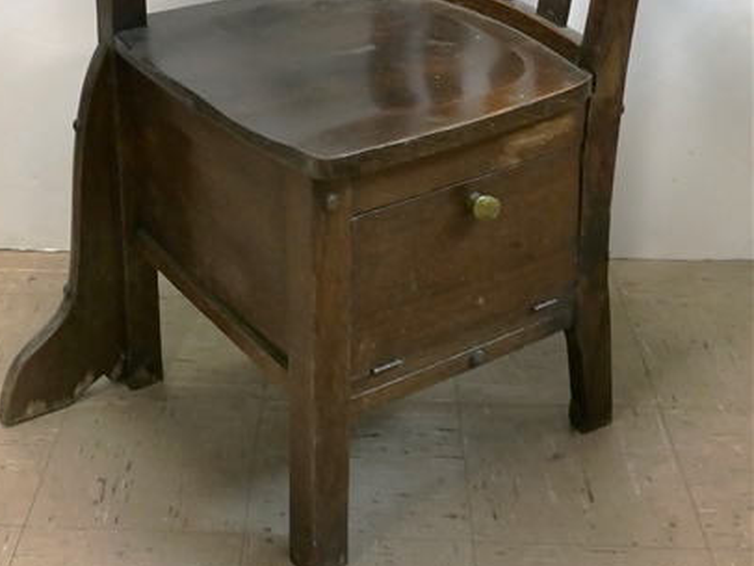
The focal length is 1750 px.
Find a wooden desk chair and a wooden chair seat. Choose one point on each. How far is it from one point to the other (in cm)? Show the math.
Wooden desk chair: pixel (396, 77), depth ~ 170.3 cm
Wooden chair seat: pixel (351, 73), depth ~ 171.2 cm
Gap across the image ~ 4.3 cm
Depth gap = 171.2 - 170.3 = 0.9 cm
Total distance = sqrt(gap across the image**2 + depth gap**2) = sqrt(4.3**2 + 0.9**2) = 4.4 cm
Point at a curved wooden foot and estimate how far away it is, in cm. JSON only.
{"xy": [91, 273], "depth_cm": 195.3}
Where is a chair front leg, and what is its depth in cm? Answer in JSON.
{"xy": [318, 373], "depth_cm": 164.6}
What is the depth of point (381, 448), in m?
1.91
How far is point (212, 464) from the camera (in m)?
1.89
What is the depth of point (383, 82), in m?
1.69
